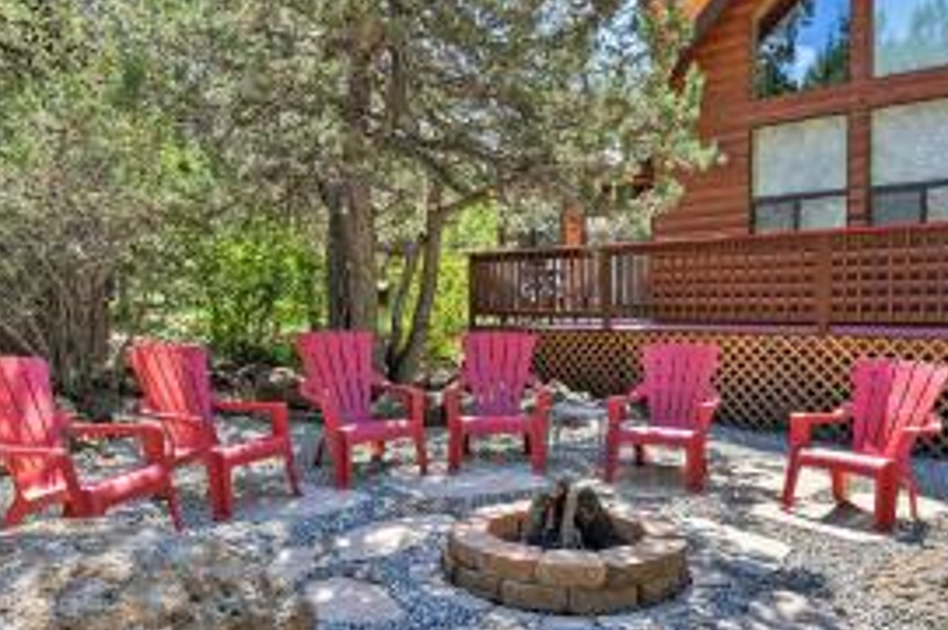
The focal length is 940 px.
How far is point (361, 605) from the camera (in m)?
3.594
